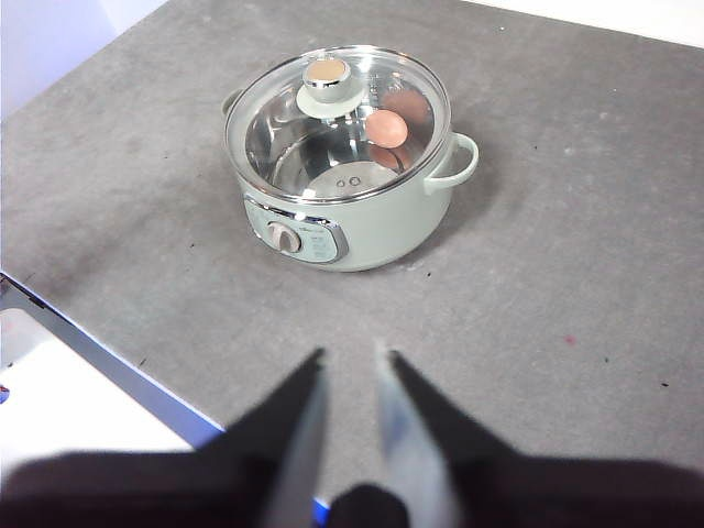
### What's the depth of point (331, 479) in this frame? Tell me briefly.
Roughly 450 millimetres from the viewpoint.

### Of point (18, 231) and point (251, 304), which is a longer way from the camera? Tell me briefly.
Farther: point (18, 231)

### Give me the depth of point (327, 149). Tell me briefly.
Around 633 millimetres.

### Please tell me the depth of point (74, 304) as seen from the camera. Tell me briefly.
Around 590 millimetres.

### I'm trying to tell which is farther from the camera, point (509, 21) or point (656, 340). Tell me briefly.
Point (509, 21), I'd say.

